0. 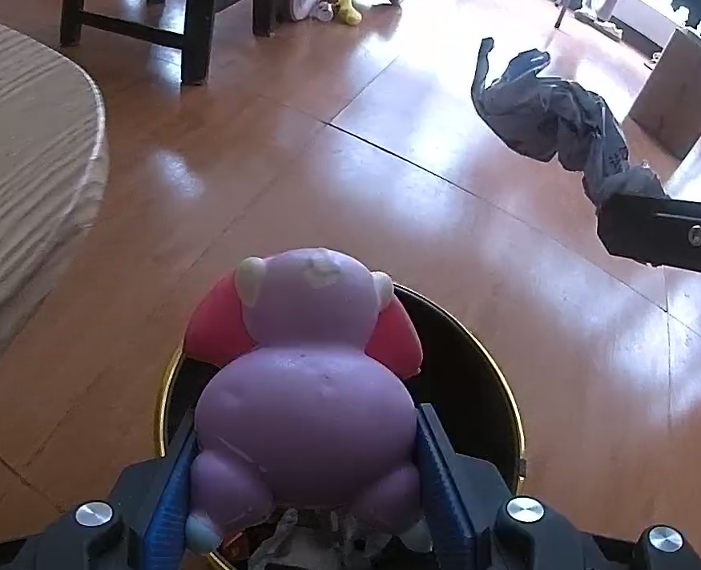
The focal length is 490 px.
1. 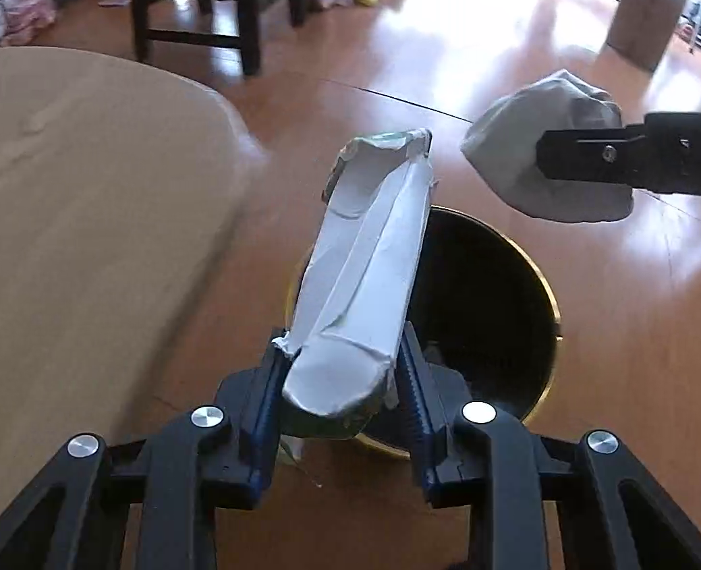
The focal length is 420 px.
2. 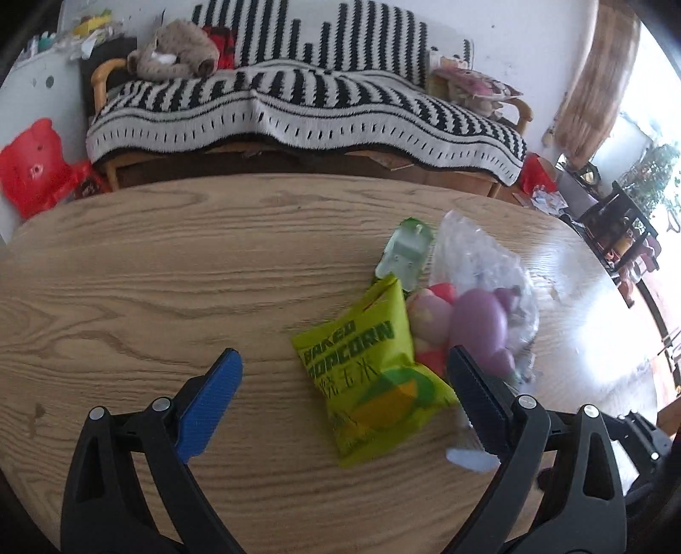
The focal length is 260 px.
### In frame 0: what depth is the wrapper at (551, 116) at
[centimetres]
~14.5 cm

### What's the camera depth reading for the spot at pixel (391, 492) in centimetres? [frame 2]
~11.3 cm

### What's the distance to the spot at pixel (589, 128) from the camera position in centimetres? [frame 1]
~13.0 cm

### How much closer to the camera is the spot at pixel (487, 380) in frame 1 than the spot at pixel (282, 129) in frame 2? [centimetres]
15.9 cm

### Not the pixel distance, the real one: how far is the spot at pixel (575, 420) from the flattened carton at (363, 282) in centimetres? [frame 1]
~60.7 cm

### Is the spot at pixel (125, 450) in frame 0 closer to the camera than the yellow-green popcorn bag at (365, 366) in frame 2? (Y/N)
N

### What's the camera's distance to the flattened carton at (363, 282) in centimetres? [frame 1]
~10.3 cm

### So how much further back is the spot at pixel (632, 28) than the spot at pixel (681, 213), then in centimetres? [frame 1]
~36.4 cm

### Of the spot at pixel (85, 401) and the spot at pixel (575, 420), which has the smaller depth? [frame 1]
the spot at pixel (85, 401)

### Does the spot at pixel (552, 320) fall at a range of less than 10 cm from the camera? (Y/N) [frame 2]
N

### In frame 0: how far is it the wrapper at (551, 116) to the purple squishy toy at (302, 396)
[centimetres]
~11.8 cm

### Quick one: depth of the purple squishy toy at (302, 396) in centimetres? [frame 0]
~10.0 cm

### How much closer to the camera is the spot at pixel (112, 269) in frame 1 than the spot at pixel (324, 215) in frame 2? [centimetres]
12.2 cm

